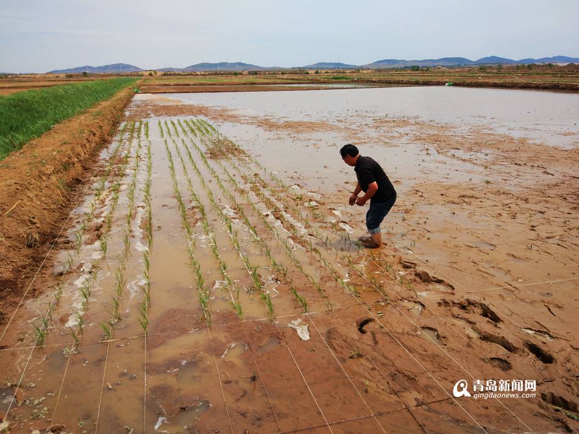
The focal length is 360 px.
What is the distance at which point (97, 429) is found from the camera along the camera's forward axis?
236cm

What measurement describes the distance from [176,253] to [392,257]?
9.39ft

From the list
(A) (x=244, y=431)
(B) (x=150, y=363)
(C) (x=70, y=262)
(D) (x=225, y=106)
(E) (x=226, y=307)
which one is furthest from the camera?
(D) (x=225, y=106)

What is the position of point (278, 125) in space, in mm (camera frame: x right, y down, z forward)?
(-477, -4114, 15922)

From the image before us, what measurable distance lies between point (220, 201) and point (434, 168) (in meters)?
5.38

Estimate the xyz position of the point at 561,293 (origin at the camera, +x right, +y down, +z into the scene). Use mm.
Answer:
(2871, 810, 3758)

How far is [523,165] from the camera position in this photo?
888 centimetres

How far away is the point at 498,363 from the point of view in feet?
9.39

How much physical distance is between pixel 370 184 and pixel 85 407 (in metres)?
3.56

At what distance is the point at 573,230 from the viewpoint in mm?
5234

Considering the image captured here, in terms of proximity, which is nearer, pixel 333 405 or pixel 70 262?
pixel 333 405

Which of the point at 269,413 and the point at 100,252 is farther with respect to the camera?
the point at 100,252

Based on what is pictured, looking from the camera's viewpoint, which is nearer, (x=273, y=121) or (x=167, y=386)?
(x=167, y=386)

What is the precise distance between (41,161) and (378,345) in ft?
26.6

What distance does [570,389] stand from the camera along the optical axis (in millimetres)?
2592

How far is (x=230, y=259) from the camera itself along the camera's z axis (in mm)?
4652

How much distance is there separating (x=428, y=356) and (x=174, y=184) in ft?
20.9

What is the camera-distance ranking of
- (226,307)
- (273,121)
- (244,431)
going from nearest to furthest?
(244,431) → (226,307) → (273,121)

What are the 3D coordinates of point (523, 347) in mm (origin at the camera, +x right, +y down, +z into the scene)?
(1976, 1100, 3004)

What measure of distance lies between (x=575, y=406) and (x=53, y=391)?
372 cm

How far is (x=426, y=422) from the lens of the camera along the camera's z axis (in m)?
2.38

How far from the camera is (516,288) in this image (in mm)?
3863

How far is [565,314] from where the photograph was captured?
11.3 ft
